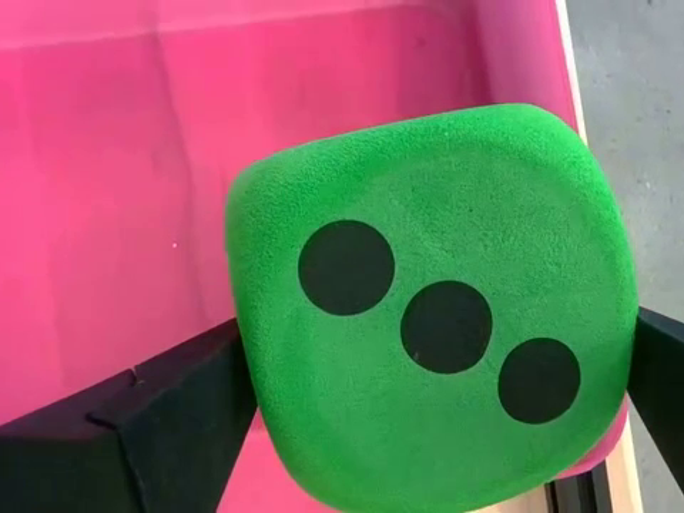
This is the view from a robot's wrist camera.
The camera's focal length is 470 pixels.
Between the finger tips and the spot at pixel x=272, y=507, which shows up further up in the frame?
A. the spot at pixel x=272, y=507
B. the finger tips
B.
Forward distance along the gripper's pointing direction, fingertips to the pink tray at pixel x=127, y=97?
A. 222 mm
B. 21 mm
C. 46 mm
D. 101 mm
D.
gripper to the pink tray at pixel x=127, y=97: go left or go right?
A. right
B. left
B.
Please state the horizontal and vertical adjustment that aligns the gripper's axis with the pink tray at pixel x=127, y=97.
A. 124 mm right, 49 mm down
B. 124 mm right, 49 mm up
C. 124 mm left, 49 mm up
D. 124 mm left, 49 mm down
C.
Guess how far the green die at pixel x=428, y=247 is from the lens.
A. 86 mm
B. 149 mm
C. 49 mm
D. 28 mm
A.
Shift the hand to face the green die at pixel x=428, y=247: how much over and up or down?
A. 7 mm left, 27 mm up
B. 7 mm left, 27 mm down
A.
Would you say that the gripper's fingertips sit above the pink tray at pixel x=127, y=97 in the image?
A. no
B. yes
A.
